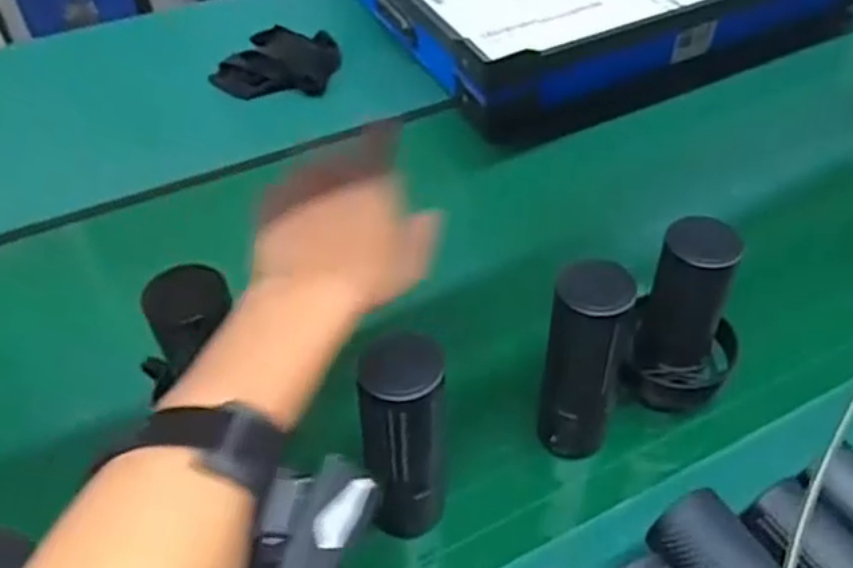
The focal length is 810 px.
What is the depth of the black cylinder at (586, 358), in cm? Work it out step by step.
Opposite edges: (602, 260), (562, 457)
Physical size ≈ 14.4 cm
Size in the image = sqrt((602 - 562)^2 + (457 - 260)^2) = 201 px
Depth = focal length * physical size / size in the image = 810 * 14.4 / 201 = 58.0 cm
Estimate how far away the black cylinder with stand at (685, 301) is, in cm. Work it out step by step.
Opposite edges: (702, 215), (673, 412)
Physical size ≈ 15.1 cm
Size in the image = sqrt((702 - 673)^2 + (412 - 215)^2) = 199 px
Depth = focal length * physical size / size in the image = 810 * 15.1 / 199 = 61.5 cm
